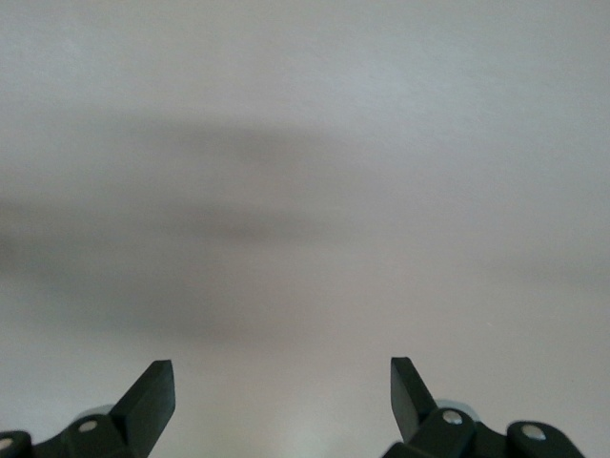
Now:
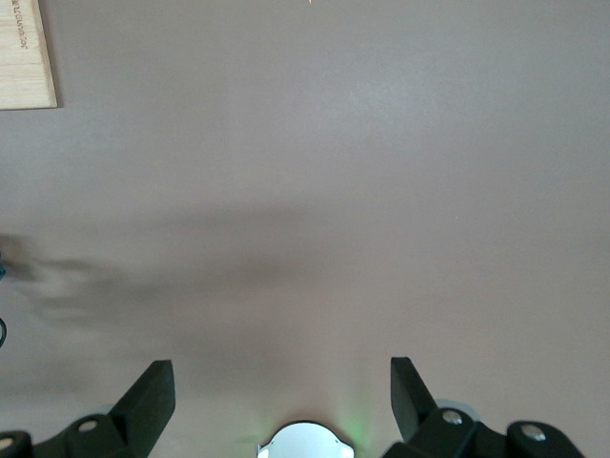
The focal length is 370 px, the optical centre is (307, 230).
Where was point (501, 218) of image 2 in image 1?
[543, 335]
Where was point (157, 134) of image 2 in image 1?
[108, 141]
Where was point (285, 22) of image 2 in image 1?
[316, 20]
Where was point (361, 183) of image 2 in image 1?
[375, 260]
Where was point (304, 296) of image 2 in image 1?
[273, 377]
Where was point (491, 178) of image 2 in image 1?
[544, 287]
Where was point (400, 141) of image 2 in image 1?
[440, 218]
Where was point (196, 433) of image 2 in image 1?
out of view
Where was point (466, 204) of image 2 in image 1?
[503, 311]
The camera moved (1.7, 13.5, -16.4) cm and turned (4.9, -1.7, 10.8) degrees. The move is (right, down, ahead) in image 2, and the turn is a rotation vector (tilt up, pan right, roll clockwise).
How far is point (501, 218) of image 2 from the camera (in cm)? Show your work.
Same point in image 1: (543, 335)
Lens distortion: small
Corrected for the turn = (543, 335) rotated by (-4.9, 1.7, -10.8) degrees = (584, 323)
Disparity in y = 323 - 218 = 105 px
Pixels from centre = 323 - 230 = 93 px
Depth = (focal length · move down - pixels from centre · move ahead) / disparity = (370 · 13.5 - 93 · (-16.4)) / 105 = (4995 - (-1525.2)) / 105 = 6520.2 / 105 = 62.1 cm
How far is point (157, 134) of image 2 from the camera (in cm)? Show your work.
Same point in image 1: (108, 141)
Lens distortion: small
Corrected for the turn = (108, 141) rotated by (-4.9, 1.7, -10.8) degrees = (114, 211)
Disparity in y = 211 - 134 = 77 px
Pixels from centre = 211 - 230 = -19 px
Depth = (focal length · move down - pixels from centre · move ahead) / disparity = (370 · 13.5 - (-19) · (-16.4)) / 77 = (4995 - 311.6) / 77 = 4683.4 / 77 = 60.8 cm
